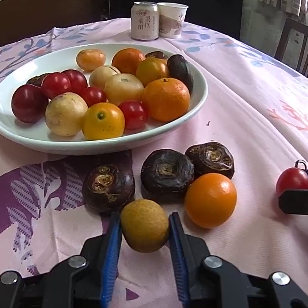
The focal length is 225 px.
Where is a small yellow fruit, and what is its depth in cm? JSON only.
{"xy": [144, 230], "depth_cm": 10.5}
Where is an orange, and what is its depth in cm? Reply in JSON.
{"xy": [210, 200], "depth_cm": 13.6}
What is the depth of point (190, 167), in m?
0.16
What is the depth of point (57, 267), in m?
0.07
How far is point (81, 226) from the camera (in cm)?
15.2
